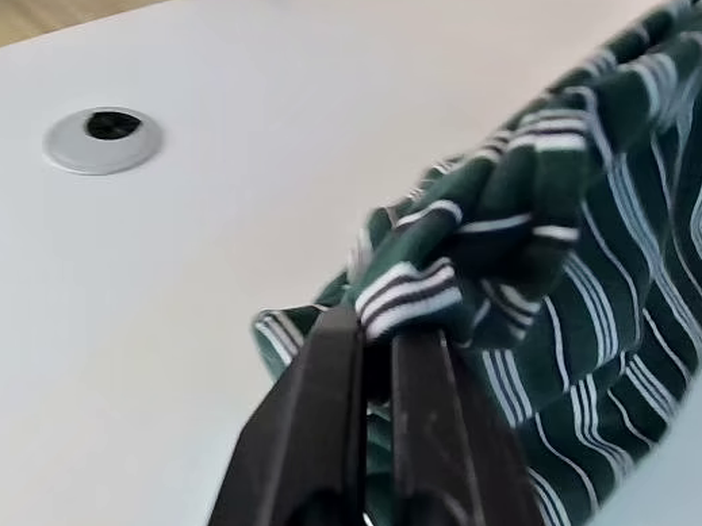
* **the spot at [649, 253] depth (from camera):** 13 centimetres
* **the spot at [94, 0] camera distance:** 34 centimetres
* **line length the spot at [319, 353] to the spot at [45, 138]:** 25 centimetres
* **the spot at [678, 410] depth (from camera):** 18 centimetres
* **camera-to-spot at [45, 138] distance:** 23 centimetres
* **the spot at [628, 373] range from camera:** 16 centimetres
